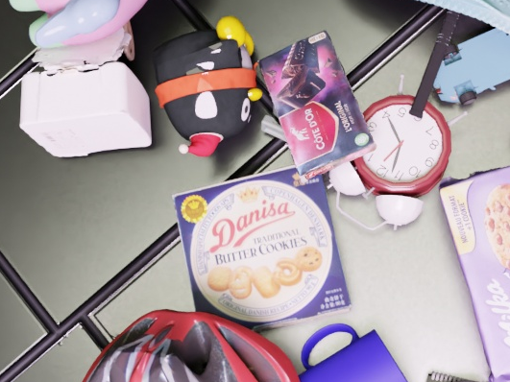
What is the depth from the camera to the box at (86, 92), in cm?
84.7
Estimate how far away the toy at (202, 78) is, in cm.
83.1
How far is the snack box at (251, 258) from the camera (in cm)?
83.1
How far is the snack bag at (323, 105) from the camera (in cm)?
82.1
